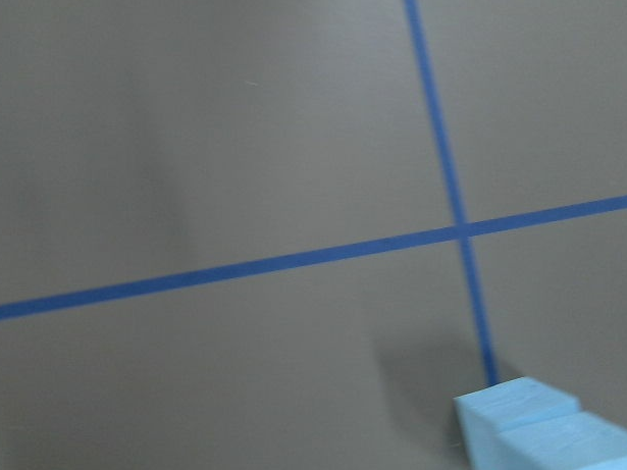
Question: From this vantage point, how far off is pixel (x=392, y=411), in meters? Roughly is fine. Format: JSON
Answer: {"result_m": 0.34}

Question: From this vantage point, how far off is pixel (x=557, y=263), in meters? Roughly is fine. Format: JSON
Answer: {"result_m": 0.36}

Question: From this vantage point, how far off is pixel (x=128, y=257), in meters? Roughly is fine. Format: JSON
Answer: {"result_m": 0.32}

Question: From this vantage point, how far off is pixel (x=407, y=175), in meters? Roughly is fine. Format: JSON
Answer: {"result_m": 0.35}

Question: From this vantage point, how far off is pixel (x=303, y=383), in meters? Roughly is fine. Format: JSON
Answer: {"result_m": 0.34}

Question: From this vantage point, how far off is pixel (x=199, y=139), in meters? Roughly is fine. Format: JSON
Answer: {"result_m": 0.33}

